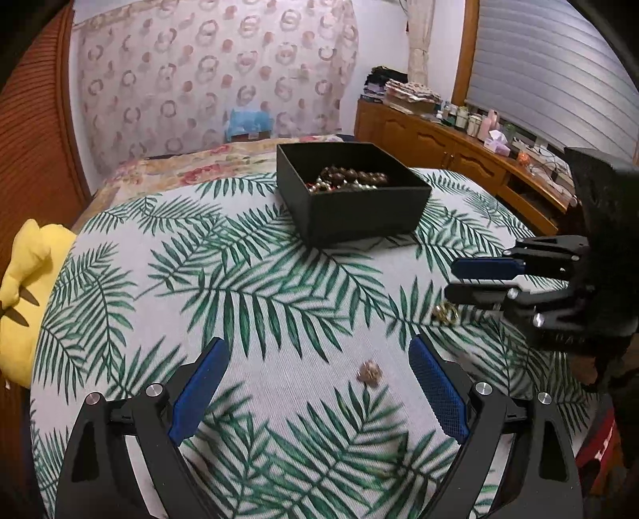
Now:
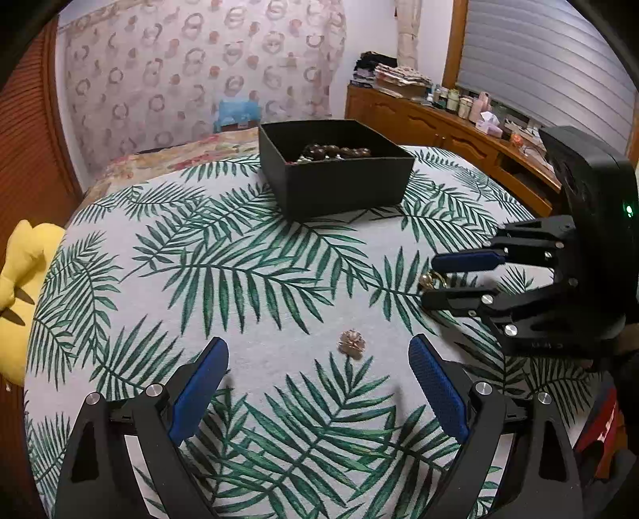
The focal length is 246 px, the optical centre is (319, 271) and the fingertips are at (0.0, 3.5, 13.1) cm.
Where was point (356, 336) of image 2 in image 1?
[374, 367]
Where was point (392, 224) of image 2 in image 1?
[407, 253]
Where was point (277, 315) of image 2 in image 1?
[298, 343]
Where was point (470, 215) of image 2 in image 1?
[481, 243]
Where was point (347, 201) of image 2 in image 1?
[365, 228]
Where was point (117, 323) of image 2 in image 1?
[133, 342]
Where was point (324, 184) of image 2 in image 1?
[344, 212]
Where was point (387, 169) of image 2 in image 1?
[406, 199]
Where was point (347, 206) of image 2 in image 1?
[364, 233]
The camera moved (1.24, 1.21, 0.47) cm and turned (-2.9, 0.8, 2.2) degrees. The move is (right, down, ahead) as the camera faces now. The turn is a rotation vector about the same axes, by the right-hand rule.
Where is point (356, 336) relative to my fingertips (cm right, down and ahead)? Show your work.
Same point in image 1: (374, 367)
Lens distortion: too large to triangulate
Depth by eye ≈ 13.6 cm
Right of the camera = (x - centre x) * depth / focal length = (356 - 319) * 13.6 / 246 = 2.0 cm
Down from the camera = (y - centre y) * depth / focal length = (336 - 271) * 13.6 / 246 = 3.6 cm
Offset = (right, down, depth) - fingertips = (2.0, 3.6, 13.6) - (0.0, 3.5, 13.1) = (2.0, 0.1, 0.5) cm
Between the fingers? maybe
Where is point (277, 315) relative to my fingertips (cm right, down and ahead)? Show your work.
Same point in image 1: (298, 343)
Lens distortion: small
With the camera's turn undone = (298, 343) rotated by (2.9, -0.8, -2.2) degrees = (297, 331)
Disparity in x = 297 - 277 = 20 px
Pixels from centre = 297 - 319 = -22 px
Depth = (focal length * move right - pixels from centre * move ahead) / disparity = (246 * 1.24 - (-22) * 0.47) / 20 = (305.04 - (-10.34)) / 20 = 315.38 / 20 = 15.8 cm
Right of the camera = (x - centre x) * depth / focal length = (277 - 319) * 15.8 / 246 = -2.7 cm
Down from the camera = (y - centre y) * depth / focal length = (315 - 271) * 15.8 / 246 = 2.8 cm
Offset = (right, down, depth) - fingertips = (-2.7, 2.8, 15.8) - (0.0, 3.5, 13.1) = (-2.7, -0.7, 2.7) cm
Between the fingers? no
